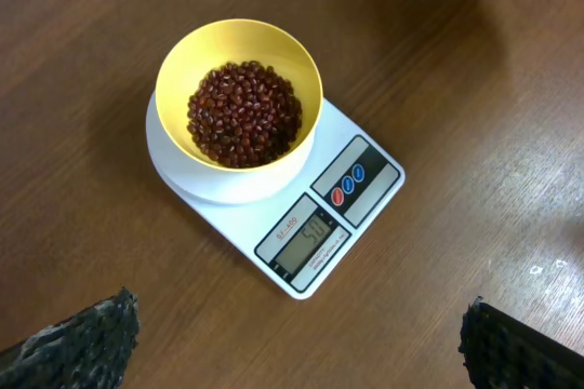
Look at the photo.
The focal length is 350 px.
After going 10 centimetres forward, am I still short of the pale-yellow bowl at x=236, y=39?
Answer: Yep
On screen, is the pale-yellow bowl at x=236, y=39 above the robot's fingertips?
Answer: Yep
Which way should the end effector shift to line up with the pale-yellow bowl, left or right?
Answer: left
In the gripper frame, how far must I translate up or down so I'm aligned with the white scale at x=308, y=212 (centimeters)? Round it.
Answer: 8 down
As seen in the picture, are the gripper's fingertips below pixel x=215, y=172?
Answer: Yep
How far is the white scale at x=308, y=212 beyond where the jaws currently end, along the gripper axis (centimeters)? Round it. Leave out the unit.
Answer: 20
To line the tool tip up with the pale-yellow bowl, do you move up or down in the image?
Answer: up
